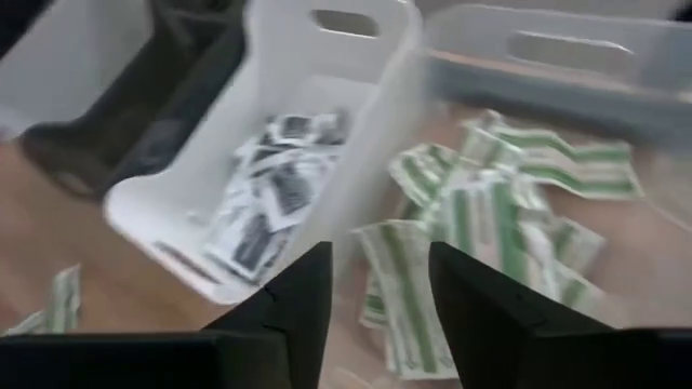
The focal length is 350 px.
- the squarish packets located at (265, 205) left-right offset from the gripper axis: Left by 68mm.
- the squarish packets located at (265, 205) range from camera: 231mm.
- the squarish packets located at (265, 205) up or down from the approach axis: Down.
